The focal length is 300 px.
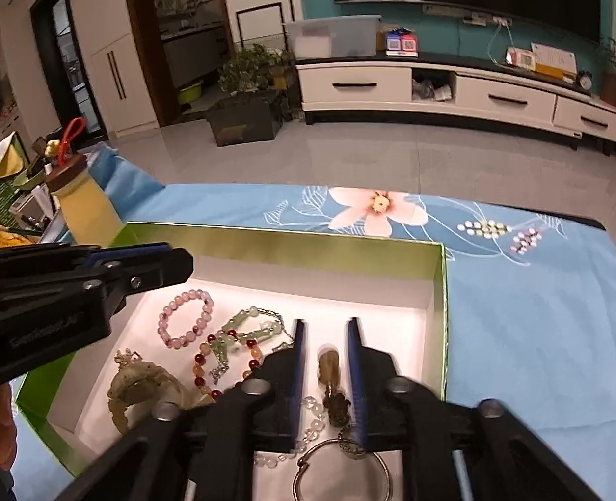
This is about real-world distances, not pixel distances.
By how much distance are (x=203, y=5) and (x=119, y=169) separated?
389.3 cm

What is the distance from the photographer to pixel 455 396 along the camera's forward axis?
0.170 m

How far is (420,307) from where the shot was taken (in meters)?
0.219

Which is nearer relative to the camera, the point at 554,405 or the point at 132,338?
the point at 554,405

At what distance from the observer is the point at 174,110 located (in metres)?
2.368

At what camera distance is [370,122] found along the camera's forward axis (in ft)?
5.200

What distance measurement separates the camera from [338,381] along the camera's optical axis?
191 mm

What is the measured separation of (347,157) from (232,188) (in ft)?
3.397

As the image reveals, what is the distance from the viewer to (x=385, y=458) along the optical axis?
147 millimetres

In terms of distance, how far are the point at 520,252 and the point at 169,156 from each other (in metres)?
1.943

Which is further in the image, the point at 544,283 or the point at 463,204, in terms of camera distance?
the point at 463,204

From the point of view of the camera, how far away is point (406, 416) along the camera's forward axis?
2.61 inches

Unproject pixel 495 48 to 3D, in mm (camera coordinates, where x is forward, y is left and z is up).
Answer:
(1207, -1061, 1182)

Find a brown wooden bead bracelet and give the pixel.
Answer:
(329, 366)

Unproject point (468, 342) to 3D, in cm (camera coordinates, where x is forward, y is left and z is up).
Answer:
(19.6, -12.0, -6.9)

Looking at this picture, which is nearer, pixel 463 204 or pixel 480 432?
pixel 480 432

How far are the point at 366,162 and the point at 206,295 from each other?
1.158 m

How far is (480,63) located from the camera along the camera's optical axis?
46.61 inches
